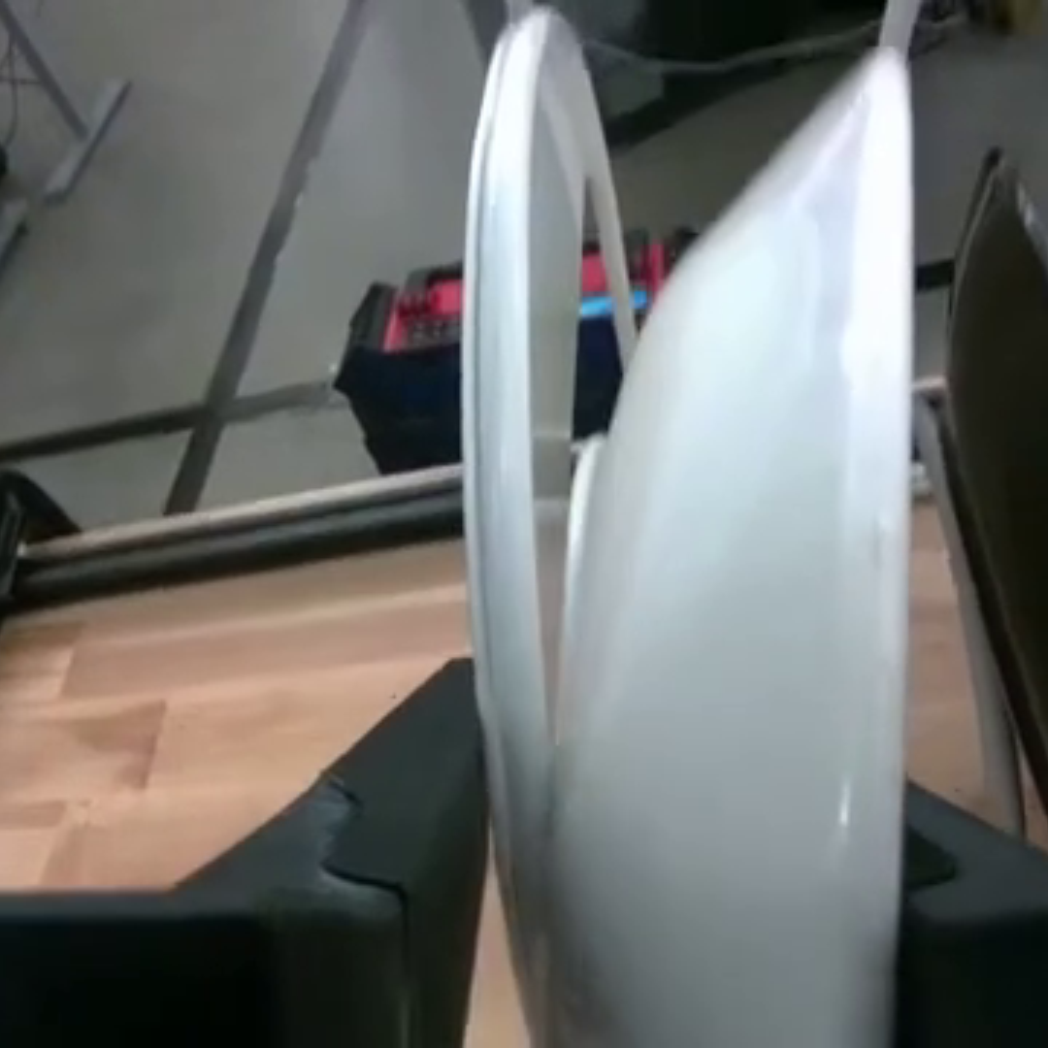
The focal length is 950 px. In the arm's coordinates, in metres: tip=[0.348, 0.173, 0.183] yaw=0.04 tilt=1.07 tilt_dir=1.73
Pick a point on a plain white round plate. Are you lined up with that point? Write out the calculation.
Plain white round plate: pixel (752, 583)
Spot straight below the gripper: (584, 697)
Gap right in the image ≈ 0.018 m
Gap up in the image ≈ -0.013 m (measured in the arm's xy plane; from this camera angle, the point appears above the landing spot)
Image right, in the arm's axes = (cos(yaw), sin(yaw)) = (cos(0.04), sin(0.04)) = (0.999, 0.040)
Image up, in the arm's axes = (-sin(yaw), cos(yaw)) = (-0.040, 0.999)
Move = gap right × image right + gap up × image up = 0.018 × (0.999, 0.040) + (-0.013) × (-0.040, 0.999) = (0.019, -0.012) m
Target = tip + move = (0.348, 0.173) + (0.019, -0.012) = (0.367, 0.161) m
Distance to move = √(0.019² + (-0.012)²) = 0.022 m
Lined up (within 0.02 m)? 0.022 ≥ 0.02, so no
